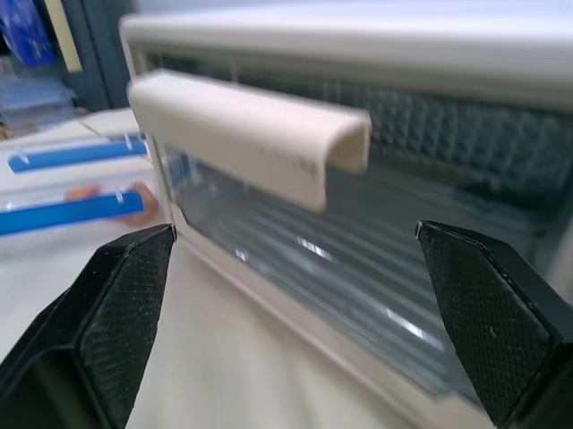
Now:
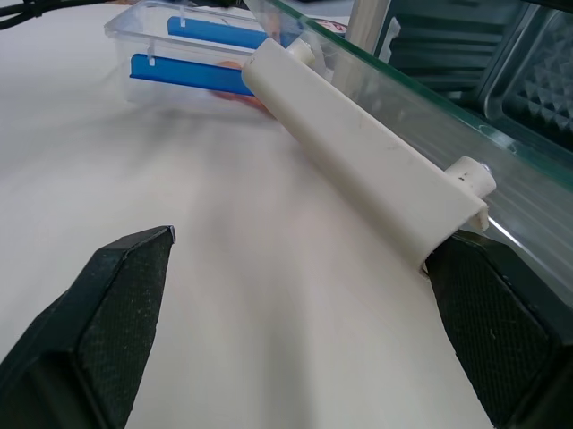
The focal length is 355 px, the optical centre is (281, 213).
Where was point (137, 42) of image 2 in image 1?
out of view
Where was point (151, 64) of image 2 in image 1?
out of view
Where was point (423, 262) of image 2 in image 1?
on the gripper
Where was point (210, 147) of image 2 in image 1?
[70, 283]
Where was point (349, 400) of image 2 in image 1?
out of view
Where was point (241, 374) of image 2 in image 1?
out of view
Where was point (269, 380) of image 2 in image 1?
out of view
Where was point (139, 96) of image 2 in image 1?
out of view
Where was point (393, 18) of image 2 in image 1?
hidden
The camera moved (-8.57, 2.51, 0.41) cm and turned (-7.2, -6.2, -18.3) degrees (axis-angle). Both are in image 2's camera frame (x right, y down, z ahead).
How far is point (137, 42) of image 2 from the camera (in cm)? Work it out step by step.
In image 1: out of view, so can't triangulate
Estimated depth: about 29.3 cm
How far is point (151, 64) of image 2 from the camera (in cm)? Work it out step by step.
In image 1: out of view, so can't triangulate
Estimated depth: about 29.9 cm
